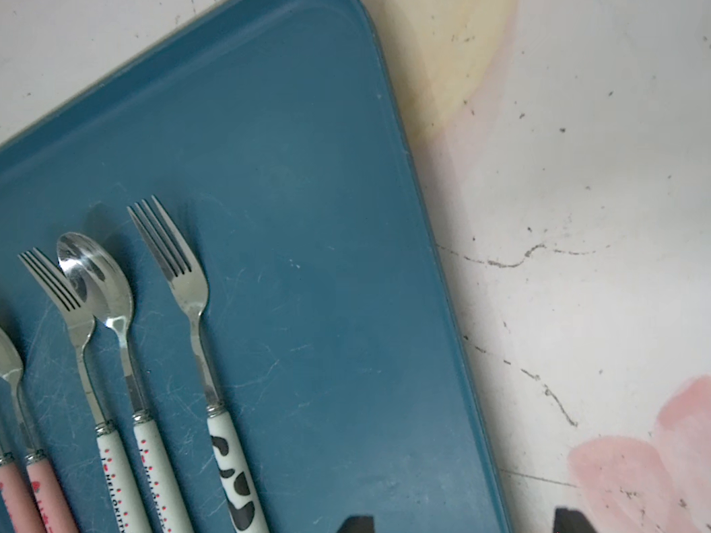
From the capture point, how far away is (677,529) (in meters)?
0.145

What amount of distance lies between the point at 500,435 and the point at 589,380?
44 mm

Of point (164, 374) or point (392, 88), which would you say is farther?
point (164, 374)

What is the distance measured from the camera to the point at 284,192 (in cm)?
21.6

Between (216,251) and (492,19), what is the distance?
159 millimetres

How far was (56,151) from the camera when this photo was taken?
0.291m

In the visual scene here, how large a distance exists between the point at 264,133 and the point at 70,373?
192mm

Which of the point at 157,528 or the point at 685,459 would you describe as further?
the point at 157,528

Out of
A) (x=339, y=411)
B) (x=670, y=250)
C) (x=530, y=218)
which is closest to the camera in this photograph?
(x=670, y=250)

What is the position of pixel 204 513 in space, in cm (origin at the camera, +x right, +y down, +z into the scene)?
(-7.9, 12.7, 27.0)

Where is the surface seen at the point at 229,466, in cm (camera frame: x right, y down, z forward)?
(-5.9, 9.3, 24.2)

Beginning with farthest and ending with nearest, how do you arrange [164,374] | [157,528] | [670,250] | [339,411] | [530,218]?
[157,528] > [164,374] > [339,411] > [530,218] > [670,250]

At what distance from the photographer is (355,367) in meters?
0.208

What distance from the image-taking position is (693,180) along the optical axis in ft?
0.429

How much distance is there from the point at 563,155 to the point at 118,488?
0.287 meters

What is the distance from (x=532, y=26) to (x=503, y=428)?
0.145 m

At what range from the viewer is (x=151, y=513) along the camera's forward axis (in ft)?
0.955

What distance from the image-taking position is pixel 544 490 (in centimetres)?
17.1

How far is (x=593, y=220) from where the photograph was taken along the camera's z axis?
149mm

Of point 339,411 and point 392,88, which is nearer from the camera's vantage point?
point 392,88

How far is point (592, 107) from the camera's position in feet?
0.478

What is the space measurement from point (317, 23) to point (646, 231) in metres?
0.151

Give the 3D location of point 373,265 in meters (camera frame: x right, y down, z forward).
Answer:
(0.009, 0.000, 0.197)
